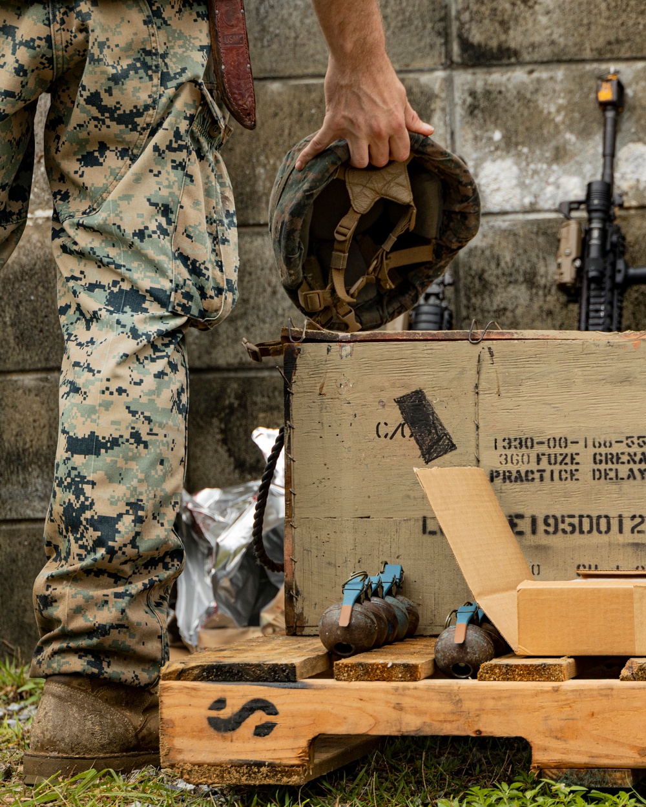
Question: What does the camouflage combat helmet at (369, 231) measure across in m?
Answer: About 0.25 meters.

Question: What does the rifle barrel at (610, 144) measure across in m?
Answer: About 0.02 meters.

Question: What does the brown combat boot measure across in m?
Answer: About 0.10 meters.

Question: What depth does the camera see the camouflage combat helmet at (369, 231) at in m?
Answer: About 1.76 meters.

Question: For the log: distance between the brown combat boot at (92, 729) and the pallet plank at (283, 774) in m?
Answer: About 0.25 meters.

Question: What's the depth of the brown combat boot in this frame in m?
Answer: About 1.42 meters.

